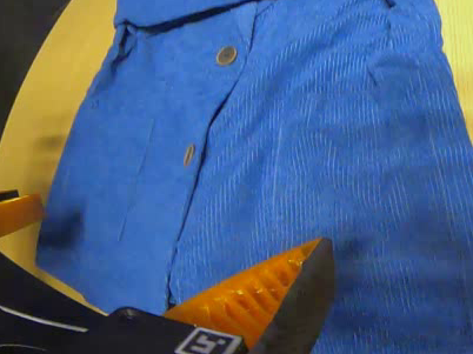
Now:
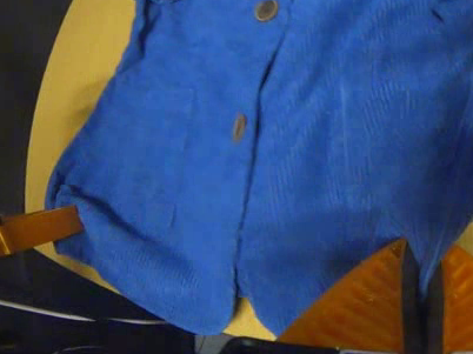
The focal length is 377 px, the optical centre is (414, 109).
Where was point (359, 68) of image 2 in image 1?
[296, 115]
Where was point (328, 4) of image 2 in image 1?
[278, 56]
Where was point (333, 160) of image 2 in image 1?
[264, 192]
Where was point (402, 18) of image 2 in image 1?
[339, 73]
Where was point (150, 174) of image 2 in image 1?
[108, 189]
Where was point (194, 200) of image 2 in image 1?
[143, 216]
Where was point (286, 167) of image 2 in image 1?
[223, 194]
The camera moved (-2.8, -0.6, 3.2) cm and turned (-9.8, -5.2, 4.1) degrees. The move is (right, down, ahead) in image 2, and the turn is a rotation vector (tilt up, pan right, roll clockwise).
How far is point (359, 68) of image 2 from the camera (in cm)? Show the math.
Same point in image 1: (296, 115)
Lens distortion: too large to triangulate
Estimated depth ~ 24.2 cm
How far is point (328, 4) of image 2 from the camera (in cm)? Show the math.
Same point in image 1: (278, 56)
Lens distortion: too large to triangulate
Estimated depth ~ 25.0 cm
